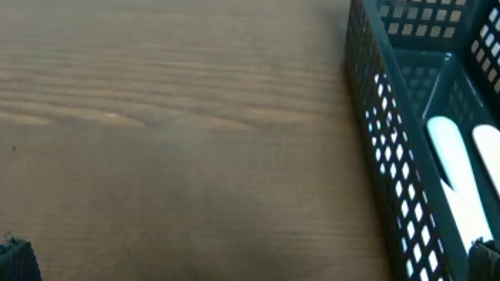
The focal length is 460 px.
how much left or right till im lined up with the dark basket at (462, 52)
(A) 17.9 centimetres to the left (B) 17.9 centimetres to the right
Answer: (B)
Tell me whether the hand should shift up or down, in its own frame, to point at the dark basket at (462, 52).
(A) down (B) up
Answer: (A)
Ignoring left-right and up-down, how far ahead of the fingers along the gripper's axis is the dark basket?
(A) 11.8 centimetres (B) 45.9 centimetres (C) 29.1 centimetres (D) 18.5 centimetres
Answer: (C)
